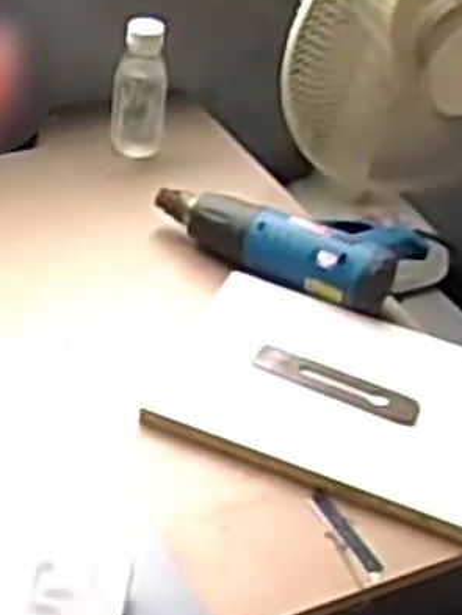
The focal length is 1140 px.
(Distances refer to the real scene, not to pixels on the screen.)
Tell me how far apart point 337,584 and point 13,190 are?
62.8cm

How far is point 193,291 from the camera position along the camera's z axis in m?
1.176

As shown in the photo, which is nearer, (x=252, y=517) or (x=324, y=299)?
(x=252, y=517)

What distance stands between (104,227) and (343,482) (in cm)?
42.9

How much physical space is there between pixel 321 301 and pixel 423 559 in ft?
1.056

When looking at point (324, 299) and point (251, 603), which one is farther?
point (324, 299)

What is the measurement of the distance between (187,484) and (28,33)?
0.633 m

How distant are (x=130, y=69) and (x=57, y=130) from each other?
12.4cm

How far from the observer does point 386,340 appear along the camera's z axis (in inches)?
44.87

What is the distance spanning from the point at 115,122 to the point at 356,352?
1.518 feet

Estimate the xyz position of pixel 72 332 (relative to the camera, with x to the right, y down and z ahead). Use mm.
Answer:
(-156, 25, 1118)

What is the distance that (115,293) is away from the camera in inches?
45.86

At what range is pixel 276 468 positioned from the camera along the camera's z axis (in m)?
1.011

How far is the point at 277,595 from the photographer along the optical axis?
91.6 centimetres

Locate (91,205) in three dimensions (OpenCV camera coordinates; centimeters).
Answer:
(-15.9, -11.5, 130.6)

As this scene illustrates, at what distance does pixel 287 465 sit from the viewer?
1012 millimetres

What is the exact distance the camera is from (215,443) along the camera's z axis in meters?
1.022

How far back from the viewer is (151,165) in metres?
1.401

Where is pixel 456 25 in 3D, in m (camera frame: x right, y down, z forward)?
(0.251, -0.314, 1.352)

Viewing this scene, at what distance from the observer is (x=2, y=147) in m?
1.389
